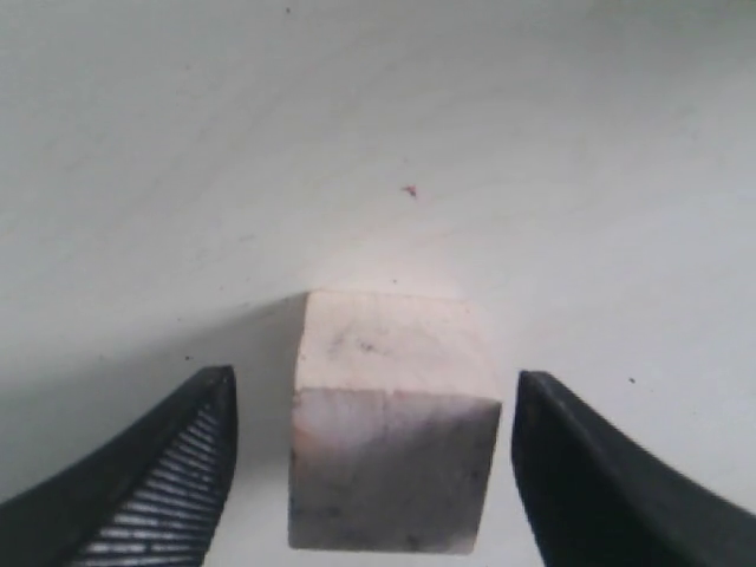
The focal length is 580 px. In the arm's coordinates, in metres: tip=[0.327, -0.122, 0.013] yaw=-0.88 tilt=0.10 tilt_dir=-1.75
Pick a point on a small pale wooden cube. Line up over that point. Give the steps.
Small pale wooden cube: pixel (397, 402)
Going straight down, the gripper lands at: (383, 412)
Gap right in the picture ≈ 0.002 m
Gap up in the picture ≈ 0.012 m
Picture right, in the arm's axes = (cos(yaw), sin(yaw)) = (cos(-0.88), sin(-0.88)) = (0.637, -0.771)
Picture up, in the arm's axes = (-sin(yaw), cos(yaw)) = (0.771, 0.637)
Move = gap right * picture right + gap up * picture up = 0.002 * (0.637, -0.771) + 0.012 * (0.771, 0.637) = (0.011, 0.006) m
Goal = tip + move = (0.327, -0.122) + (0.011, 0.006) = (0.338, -0.116) m
Distance to move = sqrt(0.011^2 + 0.006^2) = 0.013 m
Lined up before the move (within 0.02 m)? 0.013 < 0.02, so yes
